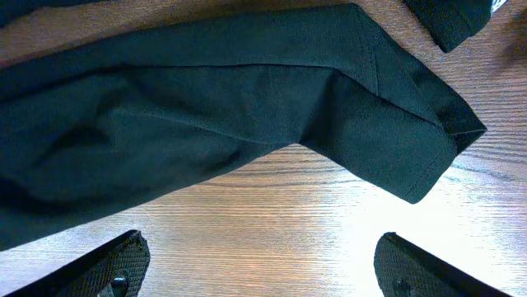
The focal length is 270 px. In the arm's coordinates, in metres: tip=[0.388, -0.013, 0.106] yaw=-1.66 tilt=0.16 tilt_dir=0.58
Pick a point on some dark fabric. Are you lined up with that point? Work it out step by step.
Dark fabric: pixel (140, 112)
Where the gripper would land: (276, 150)
Error right in the image ≈ -0.098 m
Error up in the image ≈ 0.027 m
Image right, in the arm's axes = (cos(yaw), sin(yaw)) = (cos(-1.66), sin(-1.66)) = (-0.089, -0.996)
Image up, in the arm's axes = (-sin(yaw), cos(yaw)) = (0.996, -0.089)
Move = error right · image right + error up · image up = -0.098 · (-0.089, -0.996) + 0.027 · (0.996, -0.089) = (0.036, 0.095) m
Target = tip + move = (0.388, -0.013) + (0.036, 0.095) = (0.424, 0.082) m
Distance to move = √(0.036² + 0.095²) = 0.102 m
Lined up (within 0.02 m)? 0.102 ≥ 0.02, so no
